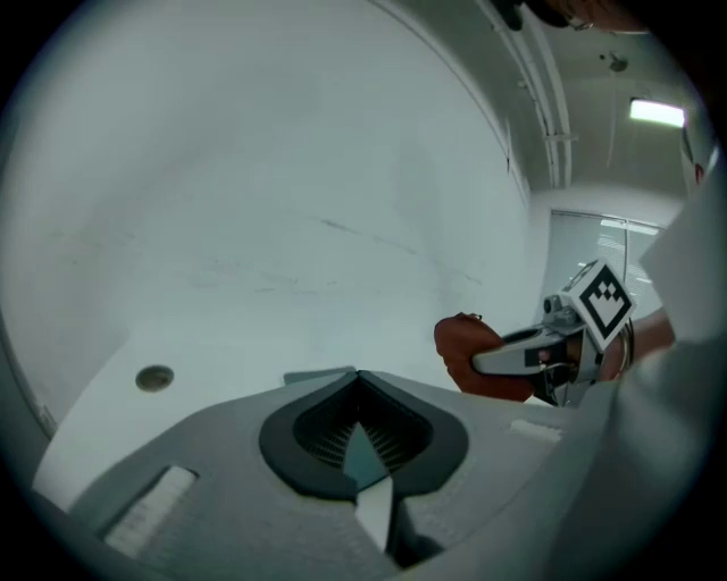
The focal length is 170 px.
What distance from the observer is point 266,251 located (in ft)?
1.040

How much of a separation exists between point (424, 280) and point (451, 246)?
21.9 cm

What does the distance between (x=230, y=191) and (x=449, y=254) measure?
73.8 centimetres

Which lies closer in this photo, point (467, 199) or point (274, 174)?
point (274, 174)

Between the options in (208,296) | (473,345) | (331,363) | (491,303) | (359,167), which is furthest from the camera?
(491,303)

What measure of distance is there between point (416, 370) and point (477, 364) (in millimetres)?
616

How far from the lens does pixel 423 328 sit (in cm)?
65.9

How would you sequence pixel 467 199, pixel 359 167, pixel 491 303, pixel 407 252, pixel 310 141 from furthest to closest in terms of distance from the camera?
pixel 491 303 → pixel 467 199 → pixel 407 252 → pixel 359 167 → pixel 310 141

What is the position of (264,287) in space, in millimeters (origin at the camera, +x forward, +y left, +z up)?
(329, 204, 1)

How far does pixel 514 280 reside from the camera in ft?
4.997

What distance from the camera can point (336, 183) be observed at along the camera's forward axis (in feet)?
1.184

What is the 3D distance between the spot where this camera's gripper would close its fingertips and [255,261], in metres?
0.317

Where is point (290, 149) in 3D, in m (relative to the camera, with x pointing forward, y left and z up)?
(0.288, 0.152, 0.294)

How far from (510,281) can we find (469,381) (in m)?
1.871

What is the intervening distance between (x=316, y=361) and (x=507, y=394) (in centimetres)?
41.0

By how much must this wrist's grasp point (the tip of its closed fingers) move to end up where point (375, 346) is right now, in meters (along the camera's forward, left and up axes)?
(0.421, -0.035, -0.135)

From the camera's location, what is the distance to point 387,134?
1.296 ft

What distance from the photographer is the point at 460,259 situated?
72.2 cm

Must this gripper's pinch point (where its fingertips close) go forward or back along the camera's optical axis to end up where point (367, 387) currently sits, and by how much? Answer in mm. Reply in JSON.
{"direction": "back", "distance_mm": 19}

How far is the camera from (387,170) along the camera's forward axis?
42.5 cm

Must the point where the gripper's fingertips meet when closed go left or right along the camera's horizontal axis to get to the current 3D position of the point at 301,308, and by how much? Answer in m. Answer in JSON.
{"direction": "left", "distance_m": 0.148}

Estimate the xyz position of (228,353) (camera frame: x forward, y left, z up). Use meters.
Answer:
(0.303, 0.288, -0.142)

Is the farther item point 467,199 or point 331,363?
point 467,199

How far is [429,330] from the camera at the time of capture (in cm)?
69.2

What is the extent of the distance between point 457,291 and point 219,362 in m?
0.905

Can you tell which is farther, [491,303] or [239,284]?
[491,303]

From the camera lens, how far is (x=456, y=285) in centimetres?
74.0
